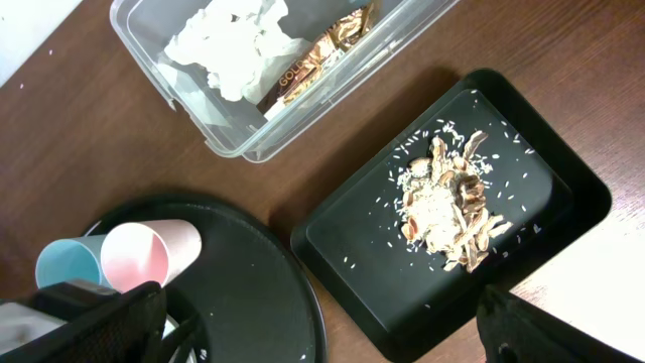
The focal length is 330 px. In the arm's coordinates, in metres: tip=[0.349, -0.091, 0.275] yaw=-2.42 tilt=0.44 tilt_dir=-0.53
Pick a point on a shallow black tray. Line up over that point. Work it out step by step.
Shallow black tray: at (397, 282)
Spot straight below the gripper: (356, 207)
Offset right in the picture ≈ 0.047 m
Offset up in the picture ≈ -0.085 m
Picture right, in the arm's axes = (cos(yaw), sin(yaw)) = (cos(-2.42), sin(-2.42)) = (-0.751, -0.661)
Picture up, in the arm's axes = (-sin(yaw), cos(yaw)) = (0.661, -0.751)
Move = offset right × picture right + offset up × picture up = 0.047 × (-0.751, -0.661) + (-0.085) × (0.661, -0.751) = (-0.091, 0.033) m
Target = tip + move = (0.349, -0.091) + (-0.091, 0.033) = (0.258, -0.058) m
Distance to move = √((-0.091)² + 0.033²) = 0.097 m
Already lined up (within 0.02 m)? 0.097 ≥ 0.02, so no
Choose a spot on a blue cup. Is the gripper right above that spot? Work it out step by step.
Blue cup: at (68, 261)
Spot straight below the gripper: (356, 207)
Offset right in the picture ≈ -0.311 m
Offset up in the picture ≈ -0.060 m
Picture right, in the arm's axes = (cos(yaw), sin(yaw)) = (cos(-2.42), sin(-2.42)) = (-0.751, -0.661)
Picture up, in the arm's axes = (-sin(yaw), cos(yaw)) = (0.661, -0.751)
Move = offset right × picture right + offset up × picture up = -0.311 × (-0.751, -0.661) + (-0.060) × (0.661, -0.751) = (0.194, 0.251) m
Target = tip + move = (0.349, -0.091) + (0.194, 0.251) = (0.543, 0.160) m
Distance to move = √(0.194² + 0.251²) = 0.317 m
Lined up (within 0.02 m)? 0.317 ≥ 0.02, so no
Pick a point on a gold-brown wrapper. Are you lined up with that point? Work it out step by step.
Gold-brown wrapper: at (344, 34)
Spot straight below the gripper: (356, 207)
Offset right in the picture ≈ -0.012 m
Offset up in the picture ≈ 0.181 m
Picture right, in the arm's axes = (cos(yaw), sin(yaw)) = (cos(-2.42), sin(-2.42)) = (-0.751, -0.661)
Picture up, in the arm's axes = (-sin(yaw), cos(yaw)) = (0.661, -0.751)
Move = offset right × picture right + offset up × picture up = -0.012 × (-0.751, -0.661) + 0.181 × (0.661, -0.751) = (0.129, -0.128) m
Target = tip + move = (0.349, -0.091) + (0.129, -0.128) = (0.478, -0.219) m
Distance to move = √(0.129² + (-0.128)²) = 0.182 m
Lined up (within 0.02 m)? 0.182 ≥ 0.02, so no
